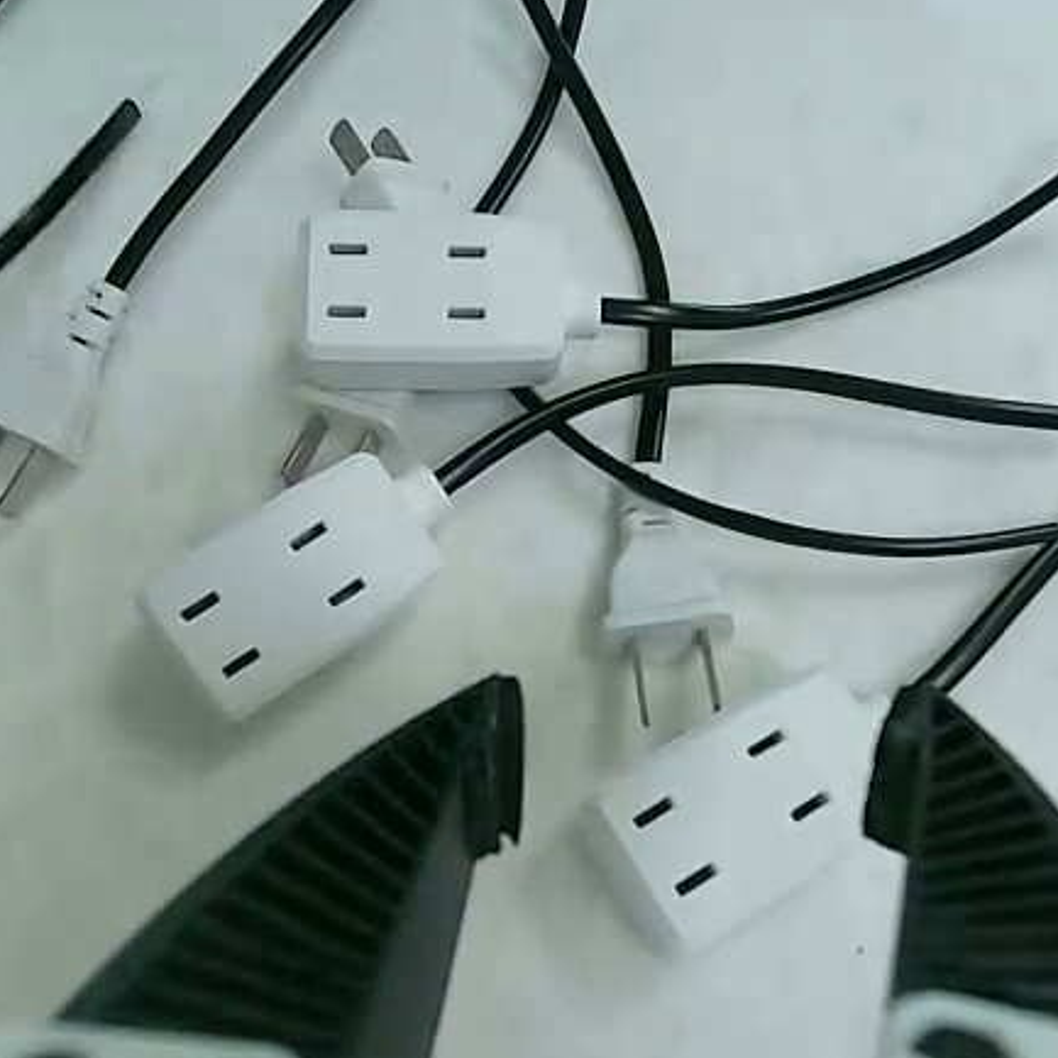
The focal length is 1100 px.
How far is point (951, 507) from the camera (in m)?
0.216
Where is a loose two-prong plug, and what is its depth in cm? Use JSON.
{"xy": [665, 592], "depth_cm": 20.0}
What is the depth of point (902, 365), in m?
0.227
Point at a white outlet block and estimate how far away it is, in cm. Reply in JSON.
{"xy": [734, 809], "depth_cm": 17.6}
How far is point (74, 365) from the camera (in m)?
0.240
